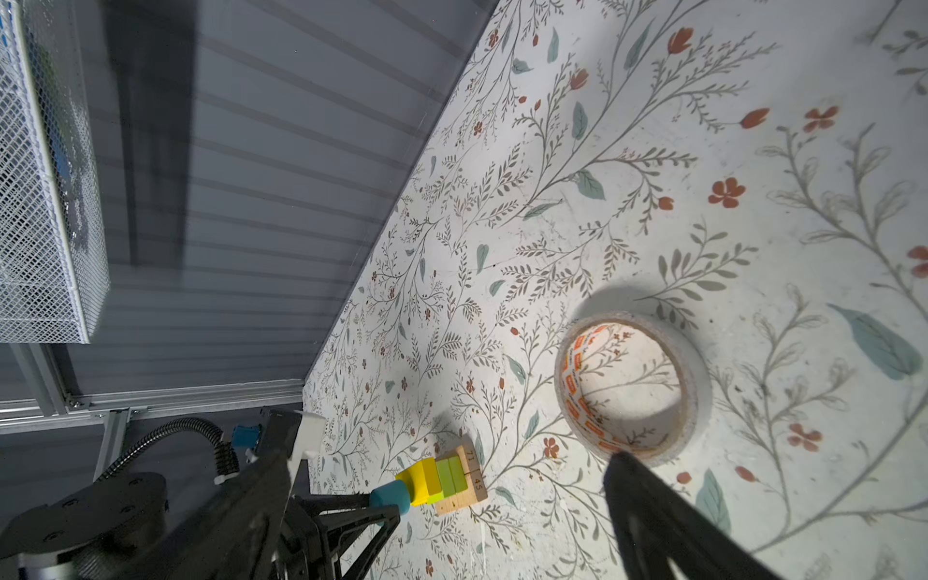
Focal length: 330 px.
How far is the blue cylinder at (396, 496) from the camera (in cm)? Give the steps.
Actual size ≈ 3.6 cm
Opposite edges: (373, 490), (410, 500)
Size in the image = sqrt((410 - 373)^2 + (500 - 490)^2) = 38 px
Distance from the camera = focal length * actual size / size in the image = 330 * 3.6 / 38 = 31.3 cm
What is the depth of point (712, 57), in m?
0.202
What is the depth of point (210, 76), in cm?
35.9
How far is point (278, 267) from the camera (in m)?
0.600
